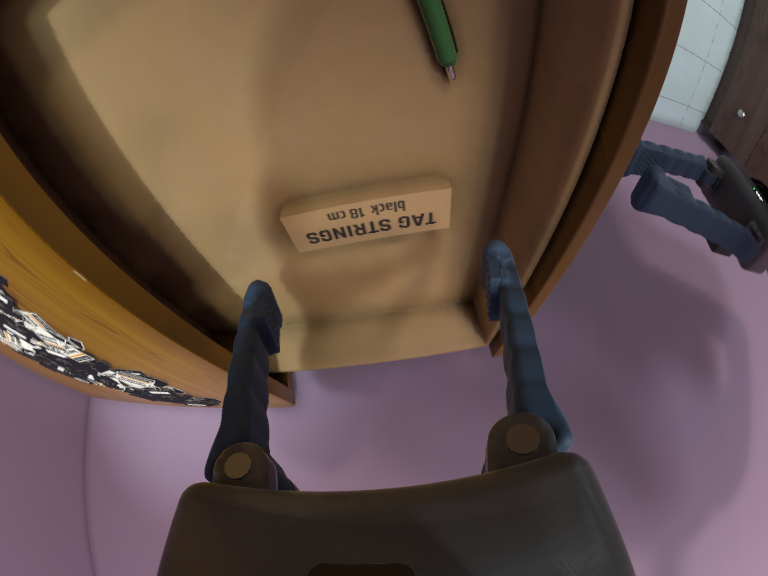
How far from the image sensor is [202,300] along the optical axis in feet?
0.936

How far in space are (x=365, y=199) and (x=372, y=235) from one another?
34 mm

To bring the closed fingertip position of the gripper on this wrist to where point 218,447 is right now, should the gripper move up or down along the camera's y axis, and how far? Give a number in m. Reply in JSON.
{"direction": "down", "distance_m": 0.054}

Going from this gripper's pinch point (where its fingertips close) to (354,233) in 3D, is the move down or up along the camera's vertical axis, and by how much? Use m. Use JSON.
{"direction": "up", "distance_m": 0.034}

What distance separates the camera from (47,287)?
86 millimetres

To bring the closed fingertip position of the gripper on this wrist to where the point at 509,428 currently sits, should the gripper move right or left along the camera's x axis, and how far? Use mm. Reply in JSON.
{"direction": "right", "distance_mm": 36}

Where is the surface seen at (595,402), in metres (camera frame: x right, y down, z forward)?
(0.283, 0.153, 0.312)

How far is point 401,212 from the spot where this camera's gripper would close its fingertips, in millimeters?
52

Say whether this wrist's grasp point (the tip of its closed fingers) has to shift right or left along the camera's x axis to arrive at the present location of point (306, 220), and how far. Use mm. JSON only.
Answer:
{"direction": "left", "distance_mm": 47}

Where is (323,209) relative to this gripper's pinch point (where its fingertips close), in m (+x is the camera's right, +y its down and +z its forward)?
(-0.034, -0.046, 0.006)

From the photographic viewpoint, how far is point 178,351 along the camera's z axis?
0.166 m

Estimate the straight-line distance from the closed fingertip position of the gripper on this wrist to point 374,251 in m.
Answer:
0.079

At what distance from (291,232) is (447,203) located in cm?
10.7

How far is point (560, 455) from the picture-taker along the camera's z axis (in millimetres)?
49

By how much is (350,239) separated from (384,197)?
0.044 meters

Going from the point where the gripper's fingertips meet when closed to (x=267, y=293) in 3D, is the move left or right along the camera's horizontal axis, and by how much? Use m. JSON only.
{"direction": "left", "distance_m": 0.063}

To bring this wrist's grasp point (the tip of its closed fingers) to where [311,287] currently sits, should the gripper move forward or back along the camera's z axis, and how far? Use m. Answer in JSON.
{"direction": "forward", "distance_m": 0.111}

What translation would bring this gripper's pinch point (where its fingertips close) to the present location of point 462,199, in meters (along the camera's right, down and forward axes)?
(0.062, -0.061, 0.031)

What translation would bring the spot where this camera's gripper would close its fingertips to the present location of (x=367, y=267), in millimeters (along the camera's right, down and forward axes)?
(-11, -15, 93)

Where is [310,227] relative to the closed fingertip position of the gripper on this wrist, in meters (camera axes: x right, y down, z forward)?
(-0.045, -0.037, 0.019)
